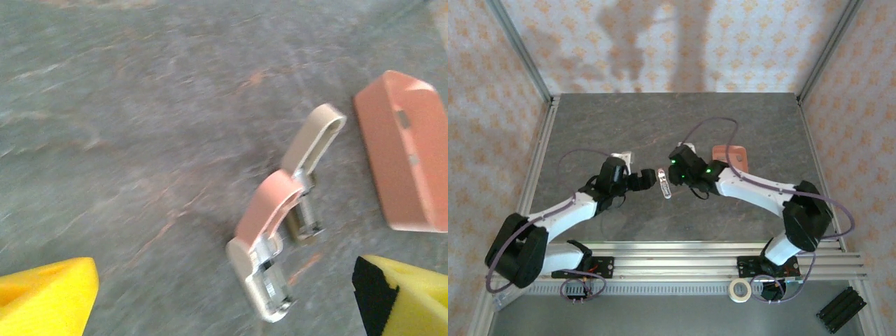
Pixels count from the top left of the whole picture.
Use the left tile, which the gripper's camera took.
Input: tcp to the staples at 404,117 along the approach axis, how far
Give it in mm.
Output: 308 mm
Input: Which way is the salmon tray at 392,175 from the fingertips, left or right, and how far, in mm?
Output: Right by 176 mm
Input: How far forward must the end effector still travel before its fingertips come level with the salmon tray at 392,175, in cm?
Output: 18.9 cm
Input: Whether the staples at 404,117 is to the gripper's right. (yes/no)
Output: Yes
